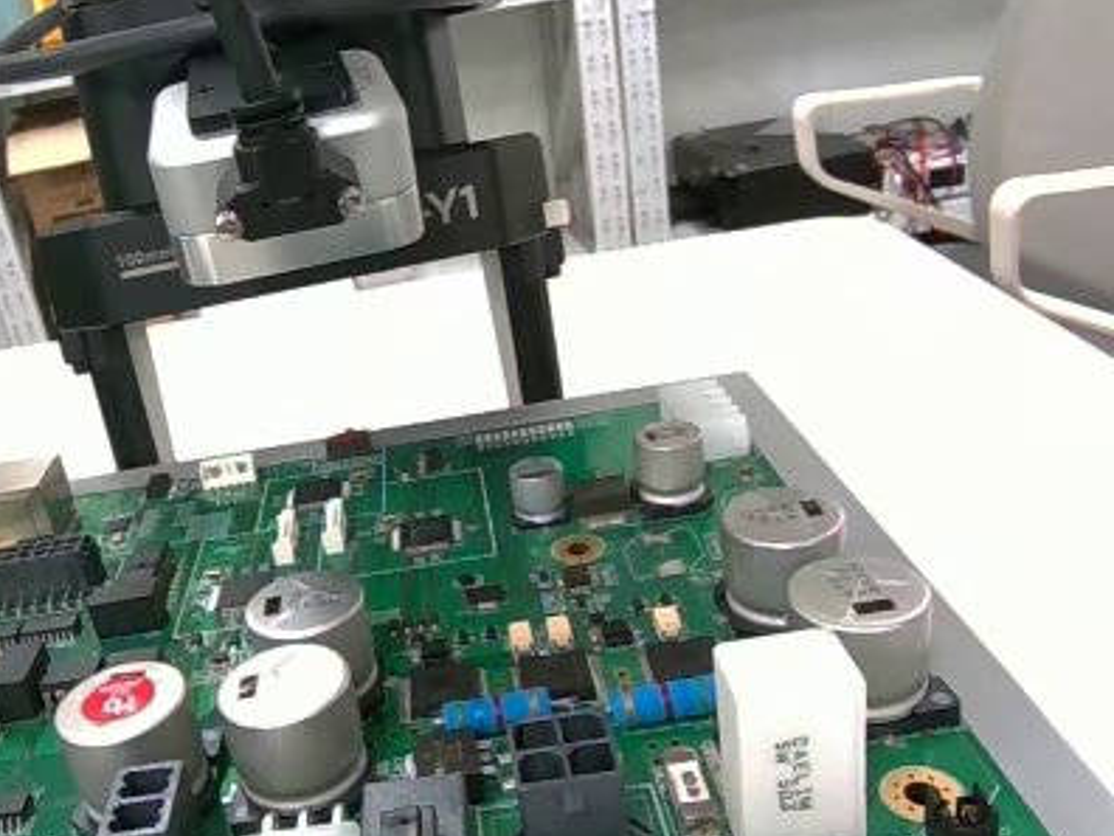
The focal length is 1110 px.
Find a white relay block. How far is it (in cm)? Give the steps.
Pixel: (791, 730)
Edges: (720, 754), (866, 746)
Size in pixels = sqrt((866 - 720)^2 + (754 - 746)^2) = 146 px
True size ≈ 1.6 cm
Depth = focal length * true size / size in pixels = 1110 * 1.6 / 146 = 12.2 cm
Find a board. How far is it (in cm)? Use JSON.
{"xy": [634, 567], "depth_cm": 18.8}
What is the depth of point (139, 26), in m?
0.21
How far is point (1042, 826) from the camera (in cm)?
12.6
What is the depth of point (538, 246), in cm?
25.6
